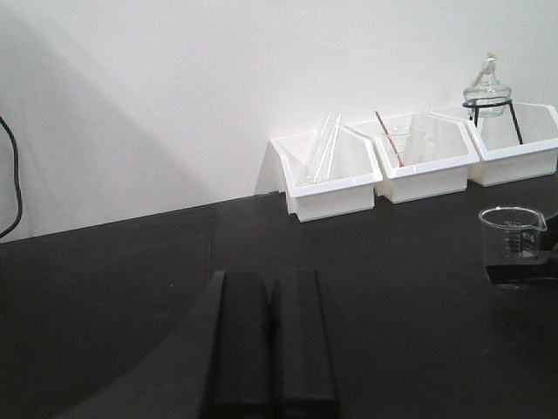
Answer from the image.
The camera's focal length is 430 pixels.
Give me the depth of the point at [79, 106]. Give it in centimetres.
Estimated at 80.9 centimetres.
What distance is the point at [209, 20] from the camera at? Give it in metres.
The point at [209, 20] sits about 0.794 metres away.
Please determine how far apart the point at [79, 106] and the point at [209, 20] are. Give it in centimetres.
Around 29.0 centimetres.
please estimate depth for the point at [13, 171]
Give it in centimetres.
Maybe 82.9 centimetres.
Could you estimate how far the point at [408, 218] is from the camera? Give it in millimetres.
Estimated at 648 millimetres.
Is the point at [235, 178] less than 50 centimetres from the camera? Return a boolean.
False
